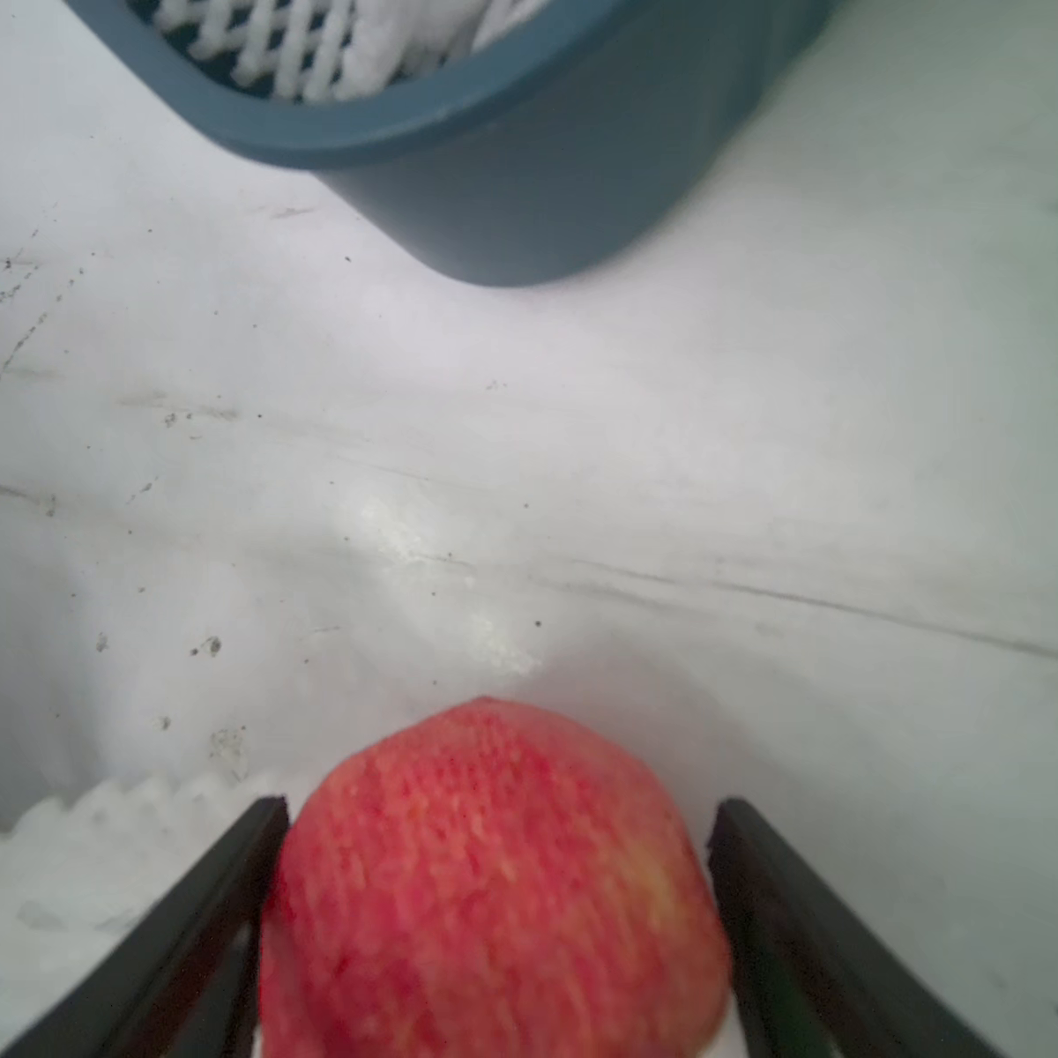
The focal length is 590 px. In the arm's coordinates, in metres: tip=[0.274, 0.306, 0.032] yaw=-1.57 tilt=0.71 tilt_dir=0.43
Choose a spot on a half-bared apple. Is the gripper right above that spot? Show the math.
Half-bared apple: pixel (496, 907)
Going straight down, the gripper lands at: (504, 846)
Error right in the image: about 0.008 m
Error up in the image: about 0.002 m
Image right, in the arm's axes = (cos(yaw), sin(yaw)) = (cos(-1.57), sin(-1.57)) = (0.001, -1.000)
Image up, in the arm's axes = (-sin(yaw), cos(yaw)) = (1.000, 0.001)
Move = error right * image right + error up * image up = 0.008 * (0.001, -1.000) + 0.002 * (1.000, 0.001) = (0.002, -0.008) m
Target = tip + move = (0.274, 0.306) + (0.002, -0.008) = (0.276, 0.298) m
Distance to move = sqrt(0.002^2 + (-0.008)^2) = 0.008 m
Lined up (within 0.02 m)? 0.008 < 0.02, so yes
